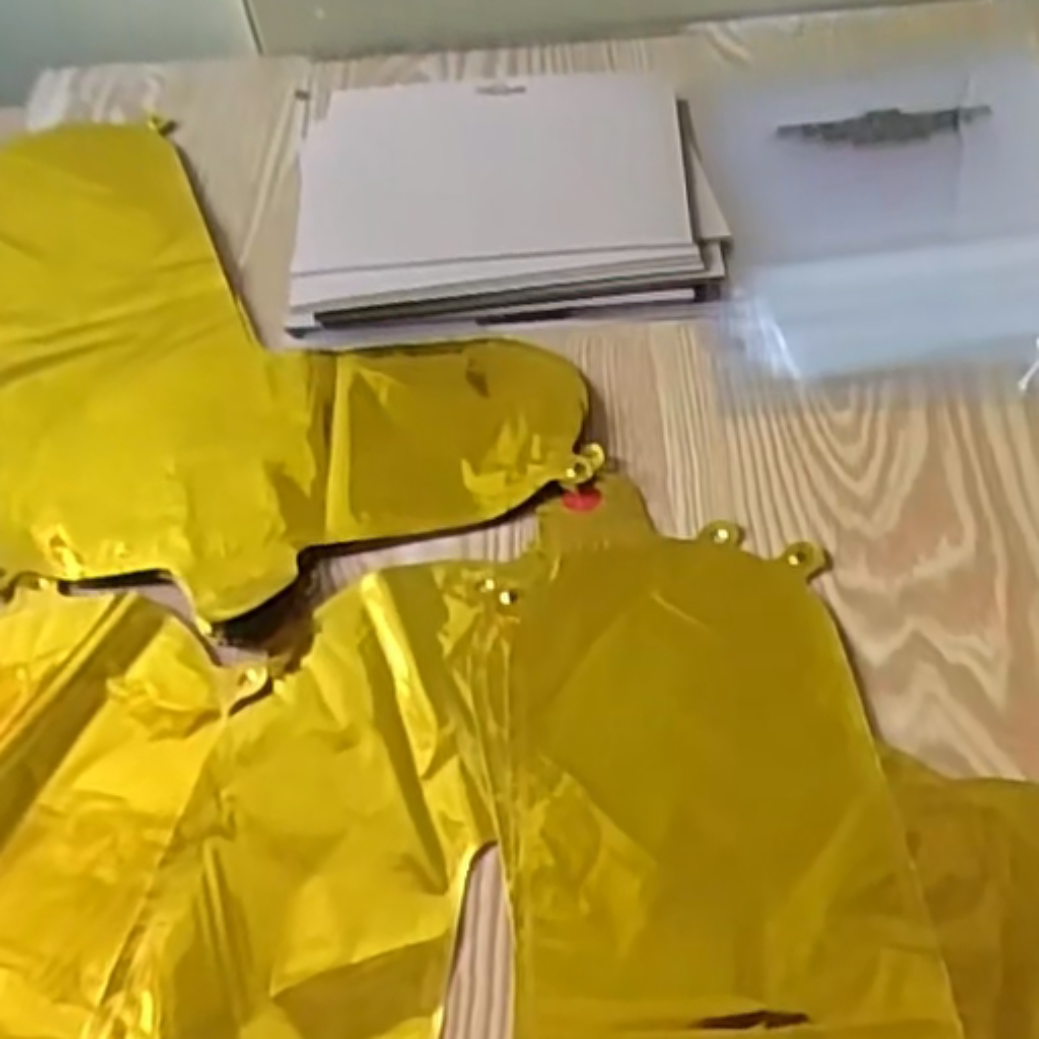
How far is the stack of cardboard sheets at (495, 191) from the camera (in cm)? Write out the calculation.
Edges: (289, 266), (730, 231)
Actual span: about 22.8 cm
Span in pixels = sqrt((730 - 289)^2 + (266 - 231)^2) = 442 px
Focal length: about 1230 px
Distance from the camera = focal length * actual span / span in pixels = 1230 * 22.8 / 442 = 63.4 cm
